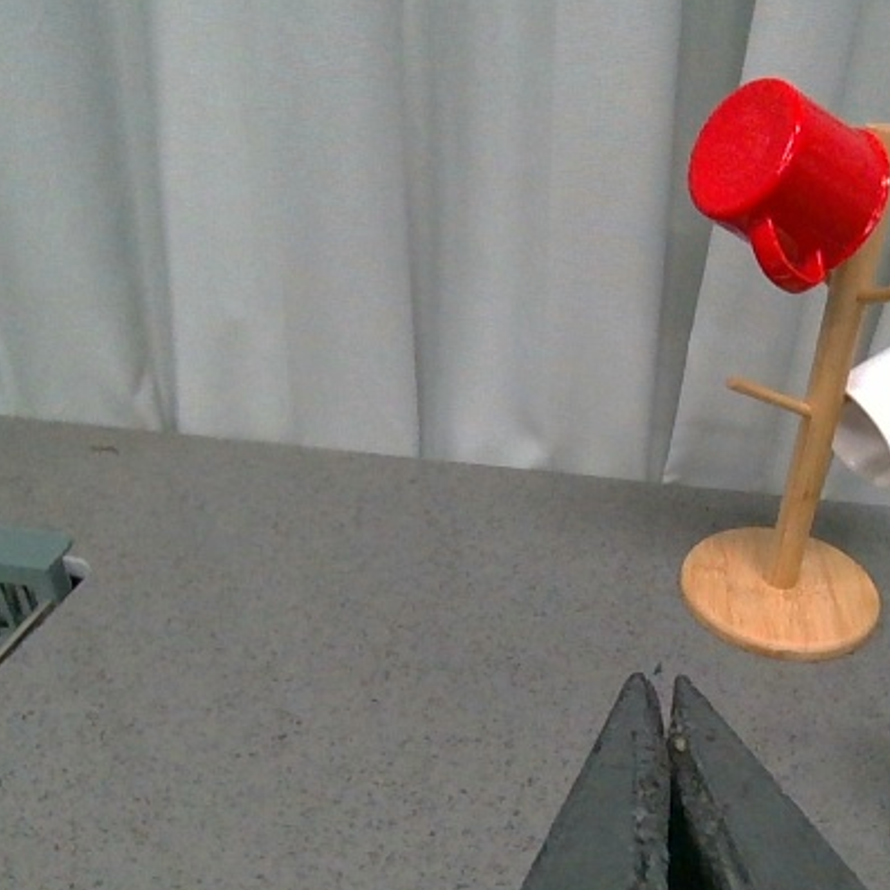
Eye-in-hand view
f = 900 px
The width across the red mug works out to 6.7 centimeters.
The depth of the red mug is 38.9 centimeters.
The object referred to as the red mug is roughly 9.4 centimeters long.
